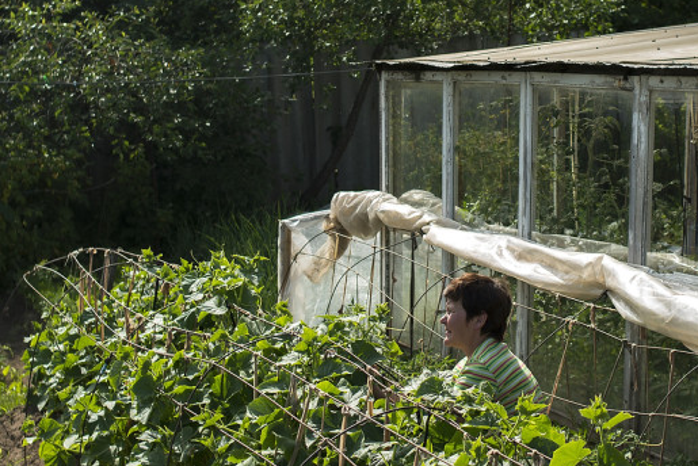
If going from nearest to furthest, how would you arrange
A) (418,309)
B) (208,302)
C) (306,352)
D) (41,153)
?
(306,352) < (208,302) < (418,309) < (41,153)

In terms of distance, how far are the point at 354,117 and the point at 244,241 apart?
248cm

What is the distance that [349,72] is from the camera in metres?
12.4

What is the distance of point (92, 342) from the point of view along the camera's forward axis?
6224 mm

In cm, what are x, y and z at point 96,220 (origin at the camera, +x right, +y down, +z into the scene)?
(-219, -12, 1161)

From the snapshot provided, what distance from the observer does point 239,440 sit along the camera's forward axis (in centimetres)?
452

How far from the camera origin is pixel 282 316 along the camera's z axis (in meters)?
5.94

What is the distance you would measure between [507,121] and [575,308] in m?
1.14

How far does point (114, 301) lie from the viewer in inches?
261

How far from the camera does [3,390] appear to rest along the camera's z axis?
7.90m

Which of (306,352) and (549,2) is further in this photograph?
(549,2)

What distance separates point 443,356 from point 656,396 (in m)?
1.53

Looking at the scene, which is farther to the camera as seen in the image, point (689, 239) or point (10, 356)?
point (10, 356)

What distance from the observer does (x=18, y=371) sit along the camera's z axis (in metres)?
8.38

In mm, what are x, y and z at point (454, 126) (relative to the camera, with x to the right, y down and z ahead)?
(600, -603, 7299)

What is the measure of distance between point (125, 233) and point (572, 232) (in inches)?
239

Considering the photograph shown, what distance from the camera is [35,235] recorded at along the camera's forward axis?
10616 millimetres

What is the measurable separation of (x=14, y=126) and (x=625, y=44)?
5.73 m

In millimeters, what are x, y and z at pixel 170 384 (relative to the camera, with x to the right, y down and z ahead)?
(-693, 586, 5218)

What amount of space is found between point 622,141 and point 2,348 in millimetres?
4679

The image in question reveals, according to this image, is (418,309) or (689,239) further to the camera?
(418,309)

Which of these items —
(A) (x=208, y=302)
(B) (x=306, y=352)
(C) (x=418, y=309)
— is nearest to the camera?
(B) (x=306, y=352)

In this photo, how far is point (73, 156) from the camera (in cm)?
1074
